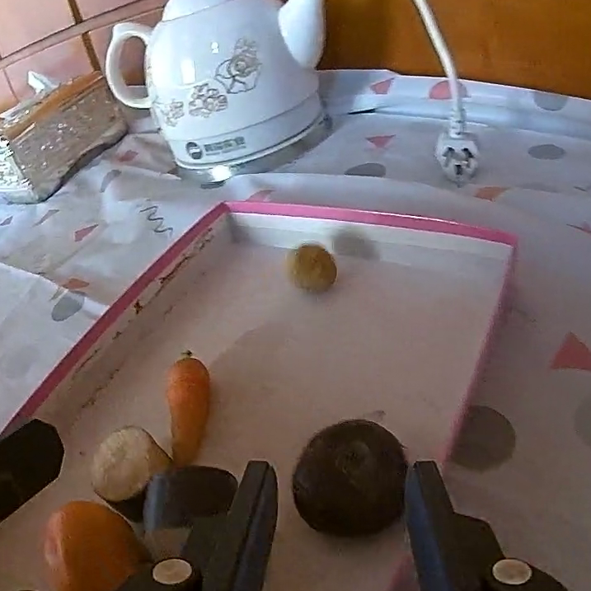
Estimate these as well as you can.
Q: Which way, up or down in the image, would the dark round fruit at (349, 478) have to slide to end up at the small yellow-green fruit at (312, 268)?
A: up
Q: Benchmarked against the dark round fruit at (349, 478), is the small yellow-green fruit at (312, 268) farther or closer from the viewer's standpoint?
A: farther
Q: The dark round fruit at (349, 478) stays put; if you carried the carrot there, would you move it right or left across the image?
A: right
